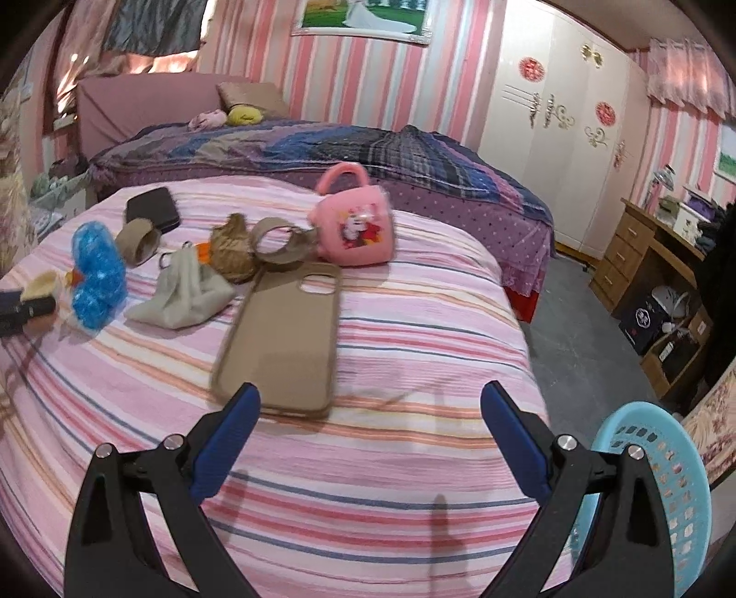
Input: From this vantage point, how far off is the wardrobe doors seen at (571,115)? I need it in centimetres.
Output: 142.8 centimetres or so.
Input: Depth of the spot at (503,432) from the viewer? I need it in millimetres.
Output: About 87 millimetres.
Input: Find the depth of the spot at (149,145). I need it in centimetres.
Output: About 87.4 centimetres from the camera.
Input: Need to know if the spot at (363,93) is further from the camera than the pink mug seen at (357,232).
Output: Yes.
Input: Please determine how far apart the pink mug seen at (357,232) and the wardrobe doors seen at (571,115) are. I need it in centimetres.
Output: ~243.6 centimetres
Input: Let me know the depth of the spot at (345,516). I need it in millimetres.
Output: Around 104 millimetres.
